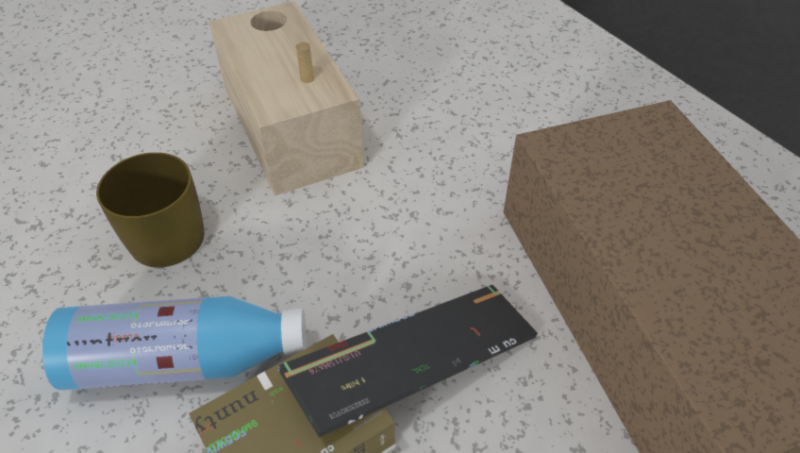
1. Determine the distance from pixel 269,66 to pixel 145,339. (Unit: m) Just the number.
0.25
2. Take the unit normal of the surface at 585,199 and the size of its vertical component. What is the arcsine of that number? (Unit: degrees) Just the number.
90
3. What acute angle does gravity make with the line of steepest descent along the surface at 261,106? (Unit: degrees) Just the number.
90
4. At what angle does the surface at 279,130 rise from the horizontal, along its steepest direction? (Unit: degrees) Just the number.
90
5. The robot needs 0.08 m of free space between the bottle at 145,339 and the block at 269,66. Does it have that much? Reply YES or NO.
YES
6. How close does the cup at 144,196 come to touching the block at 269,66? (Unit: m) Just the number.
0.06
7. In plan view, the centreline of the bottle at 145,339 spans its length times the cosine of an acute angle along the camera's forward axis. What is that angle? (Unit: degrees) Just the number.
86
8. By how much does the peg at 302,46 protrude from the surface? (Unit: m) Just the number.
0.03
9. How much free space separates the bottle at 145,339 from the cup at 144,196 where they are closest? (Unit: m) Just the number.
0.05
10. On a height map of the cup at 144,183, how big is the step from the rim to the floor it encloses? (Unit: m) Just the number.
0.06
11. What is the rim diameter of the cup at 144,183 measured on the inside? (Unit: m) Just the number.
0.06
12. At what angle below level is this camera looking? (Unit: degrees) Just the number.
49
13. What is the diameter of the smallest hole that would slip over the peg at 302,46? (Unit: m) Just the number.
0.01
